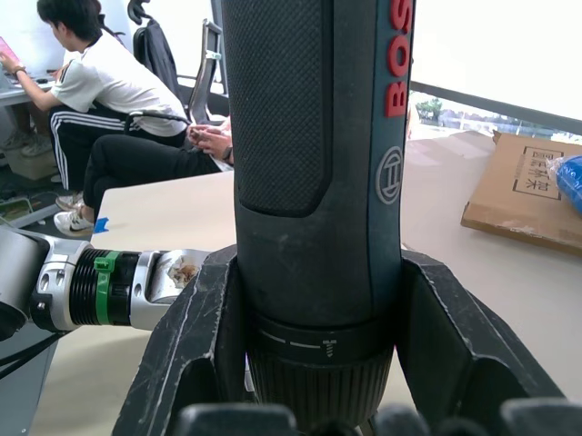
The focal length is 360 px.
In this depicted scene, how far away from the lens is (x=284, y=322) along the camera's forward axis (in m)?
0.075

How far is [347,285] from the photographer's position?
70mm

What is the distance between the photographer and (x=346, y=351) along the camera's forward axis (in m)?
0.076

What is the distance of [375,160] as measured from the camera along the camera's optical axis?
2.53 inches

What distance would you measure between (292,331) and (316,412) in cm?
2.4

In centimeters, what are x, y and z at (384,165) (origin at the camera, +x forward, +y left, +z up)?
(6.6, -1.7, 0.9)

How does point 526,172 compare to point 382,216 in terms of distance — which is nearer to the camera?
point 382,216

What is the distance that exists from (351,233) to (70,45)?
1849 mm

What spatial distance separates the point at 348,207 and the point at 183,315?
0.117ft

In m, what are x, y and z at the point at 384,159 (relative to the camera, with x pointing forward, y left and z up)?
(0.065, -0.017, 0.010)

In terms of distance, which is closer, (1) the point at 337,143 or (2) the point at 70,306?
(1) the point at 337,143

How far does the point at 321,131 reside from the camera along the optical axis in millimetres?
61

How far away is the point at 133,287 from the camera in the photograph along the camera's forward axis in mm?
264

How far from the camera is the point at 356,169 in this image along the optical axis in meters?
0.063

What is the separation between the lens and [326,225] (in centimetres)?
6.6

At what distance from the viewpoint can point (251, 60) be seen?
63 millimetres

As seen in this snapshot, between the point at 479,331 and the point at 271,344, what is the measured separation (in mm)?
42

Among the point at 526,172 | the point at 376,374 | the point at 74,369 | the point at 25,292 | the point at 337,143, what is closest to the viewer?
the point at 337,143

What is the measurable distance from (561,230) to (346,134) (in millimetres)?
506

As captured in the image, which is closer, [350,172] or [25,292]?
[350,172]

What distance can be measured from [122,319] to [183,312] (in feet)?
0.780

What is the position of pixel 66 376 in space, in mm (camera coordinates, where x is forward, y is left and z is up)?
(314, 199, -146)

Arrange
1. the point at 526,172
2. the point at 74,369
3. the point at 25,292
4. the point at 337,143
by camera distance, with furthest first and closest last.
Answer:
the point at 526,172 > the point at 74,369 > the point at 25,292 > the point at 337,143
